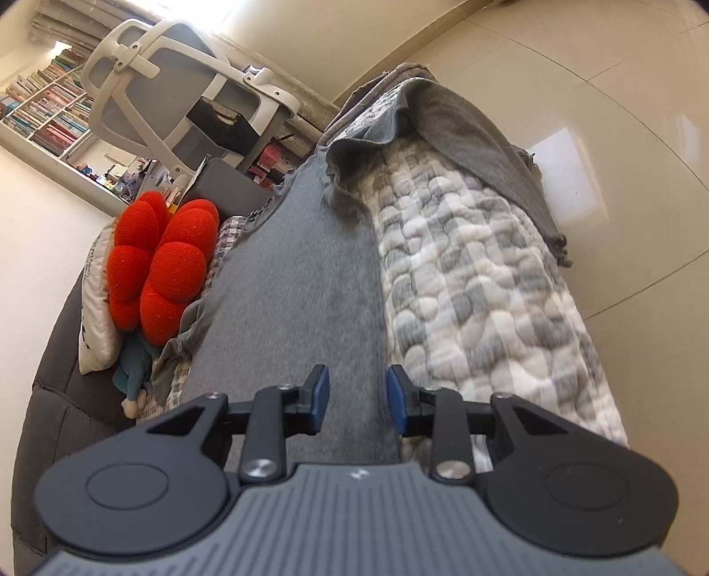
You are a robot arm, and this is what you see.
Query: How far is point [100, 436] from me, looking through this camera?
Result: 72 cm.
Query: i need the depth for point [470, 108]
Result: 25 cm.
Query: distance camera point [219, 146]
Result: 96 cm.
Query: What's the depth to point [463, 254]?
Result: 18 cm.
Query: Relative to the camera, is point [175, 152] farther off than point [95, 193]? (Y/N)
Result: N.
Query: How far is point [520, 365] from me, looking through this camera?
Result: 13 cm.
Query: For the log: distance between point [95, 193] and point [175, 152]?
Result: 74 cm.
